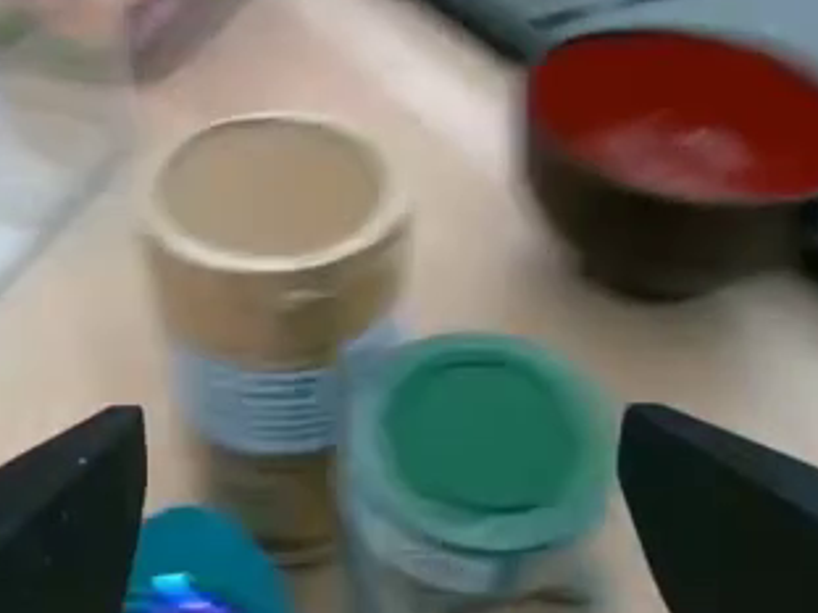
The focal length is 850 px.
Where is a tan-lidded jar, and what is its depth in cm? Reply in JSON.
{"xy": [274, 219], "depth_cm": 19.3}
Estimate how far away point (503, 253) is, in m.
0.344
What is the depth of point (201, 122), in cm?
42.6
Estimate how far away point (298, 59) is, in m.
0.469
